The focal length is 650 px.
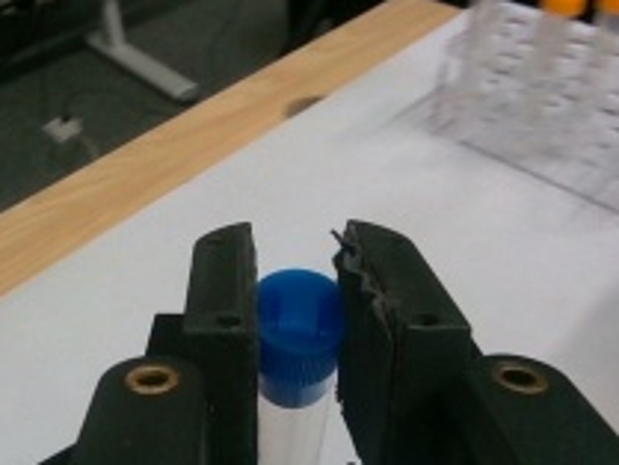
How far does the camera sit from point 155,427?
0.06m

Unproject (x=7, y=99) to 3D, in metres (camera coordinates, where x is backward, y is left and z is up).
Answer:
(-1.707, 0.834, 0.369)

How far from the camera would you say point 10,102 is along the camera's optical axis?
169.0 centimetres

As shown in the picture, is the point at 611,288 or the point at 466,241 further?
the point at 466,241

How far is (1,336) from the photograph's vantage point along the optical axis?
0.35 m

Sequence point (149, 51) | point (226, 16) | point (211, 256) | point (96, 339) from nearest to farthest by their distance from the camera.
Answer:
point (211, 256) → point (96, 339) → point (149, 51) → point (226, 16)

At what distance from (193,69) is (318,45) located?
4.089 ft

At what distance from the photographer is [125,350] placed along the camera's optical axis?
34.9cm

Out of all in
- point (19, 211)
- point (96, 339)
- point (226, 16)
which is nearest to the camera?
point (96, 339)

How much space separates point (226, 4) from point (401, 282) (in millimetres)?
2195

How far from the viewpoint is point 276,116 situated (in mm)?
555

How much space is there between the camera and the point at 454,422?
7.5 centimetres

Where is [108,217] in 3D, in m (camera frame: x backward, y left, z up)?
(-0.459, 0.148, 0.011)

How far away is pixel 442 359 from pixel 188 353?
0.03 m

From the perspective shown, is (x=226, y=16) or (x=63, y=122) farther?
(x=226, y=16)

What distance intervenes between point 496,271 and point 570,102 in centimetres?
12.3

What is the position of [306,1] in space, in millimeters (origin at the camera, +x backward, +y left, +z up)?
(-1597, 12, 562)

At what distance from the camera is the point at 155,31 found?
1.99 metres

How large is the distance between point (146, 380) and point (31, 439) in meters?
0.28

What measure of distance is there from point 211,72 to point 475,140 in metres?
1.42

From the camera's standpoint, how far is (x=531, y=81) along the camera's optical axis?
0.43 meters

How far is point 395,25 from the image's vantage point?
2.234 feet
